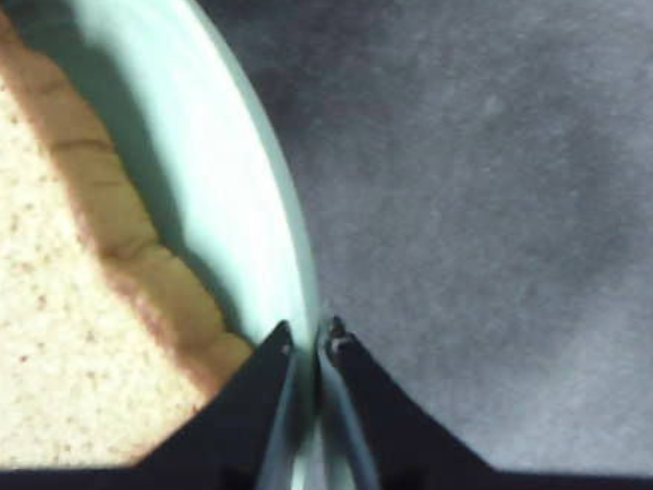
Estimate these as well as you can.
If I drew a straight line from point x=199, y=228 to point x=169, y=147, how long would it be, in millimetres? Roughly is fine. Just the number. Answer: 21
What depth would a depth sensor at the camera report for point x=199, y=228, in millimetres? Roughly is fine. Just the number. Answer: 166
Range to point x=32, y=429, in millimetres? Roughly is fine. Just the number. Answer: 180
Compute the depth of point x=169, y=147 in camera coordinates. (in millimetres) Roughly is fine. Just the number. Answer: 164
